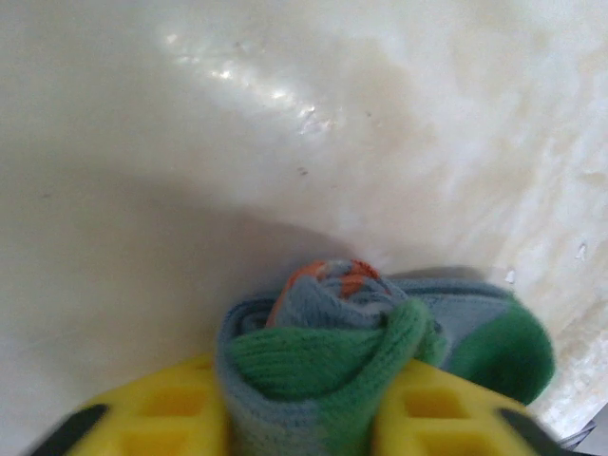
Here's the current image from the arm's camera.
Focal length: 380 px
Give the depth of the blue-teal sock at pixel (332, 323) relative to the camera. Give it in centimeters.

7.4

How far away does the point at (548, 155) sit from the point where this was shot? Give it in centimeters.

11.4

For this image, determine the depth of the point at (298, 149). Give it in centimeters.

7.1

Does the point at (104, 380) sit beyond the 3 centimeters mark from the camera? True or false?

True

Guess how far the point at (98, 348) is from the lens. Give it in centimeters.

7.3

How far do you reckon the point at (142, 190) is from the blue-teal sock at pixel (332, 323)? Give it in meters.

0.043

